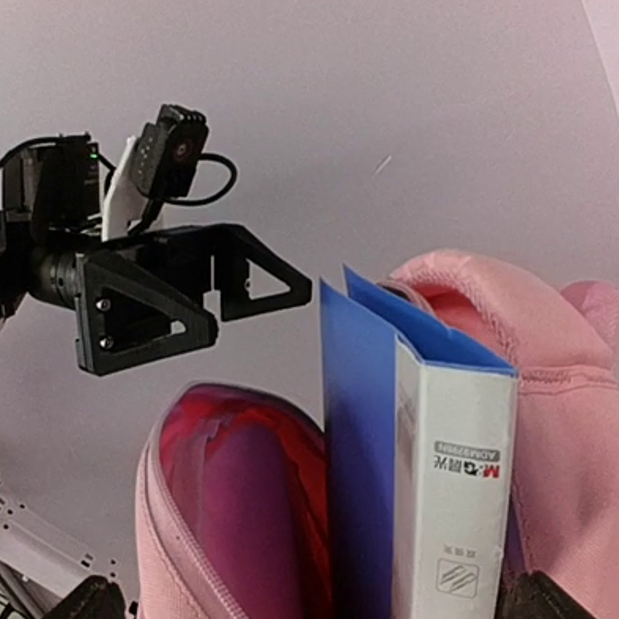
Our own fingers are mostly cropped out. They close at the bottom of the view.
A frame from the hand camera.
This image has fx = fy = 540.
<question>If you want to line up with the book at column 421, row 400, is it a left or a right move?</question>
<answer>right</answer>
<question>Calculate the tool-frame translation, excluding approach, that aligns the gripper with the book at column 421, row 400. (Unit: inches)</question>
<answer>right by 0.7; up by 1.0</answer>
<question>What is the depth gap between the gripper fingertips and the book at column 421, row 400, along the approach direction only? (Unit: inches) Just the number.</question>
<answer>1.2</answer>
